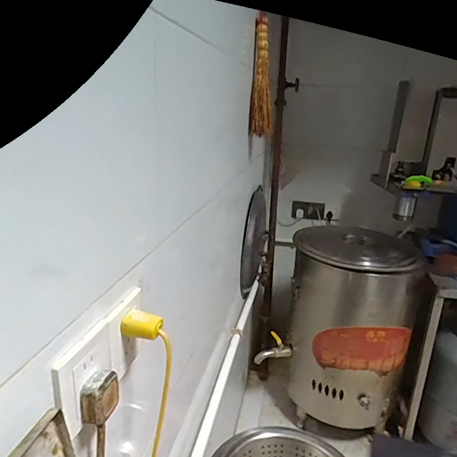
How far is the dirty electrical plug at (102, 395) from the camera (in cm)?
38.5
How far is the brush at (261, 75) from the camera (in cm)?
121.9
